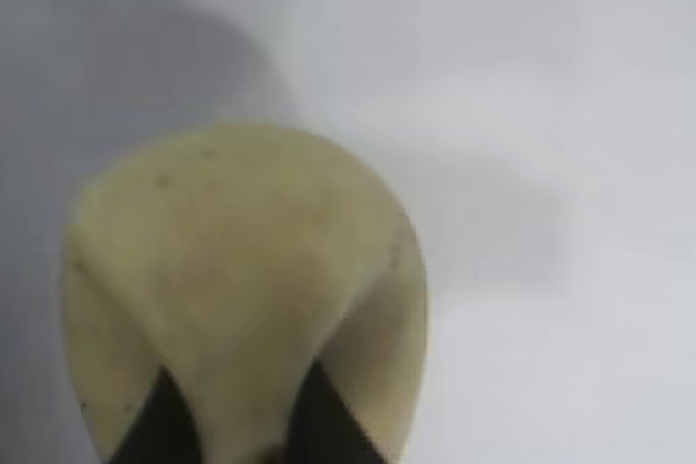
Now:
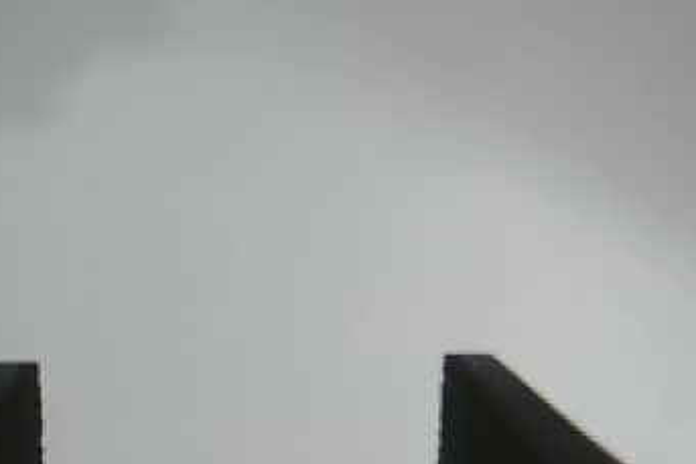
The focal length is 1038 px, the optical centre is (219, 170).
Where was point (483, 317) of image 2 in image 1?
out of view
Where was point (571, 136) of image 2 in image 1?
out of view
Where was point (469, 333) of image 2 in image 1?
out of view
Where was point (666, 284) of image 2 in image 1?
out of view
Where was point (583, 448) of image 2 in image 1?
on the gripper
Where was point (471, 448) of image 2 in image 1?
on the gripper
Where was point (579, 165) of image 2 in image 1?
out of view
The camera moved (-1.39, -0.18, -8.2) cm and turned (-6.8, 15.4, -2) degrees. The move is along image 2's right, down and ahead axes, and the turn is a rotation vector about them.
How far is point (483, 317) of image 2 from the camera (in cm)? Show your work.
Match in image 1: out of view, so can't triangulate
Depth ≈ 33.9 cm
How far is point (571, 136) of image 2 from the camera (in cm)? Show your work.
Match in image 1: out of view, so can't triangulate
Depth ≈ 33.0 cm
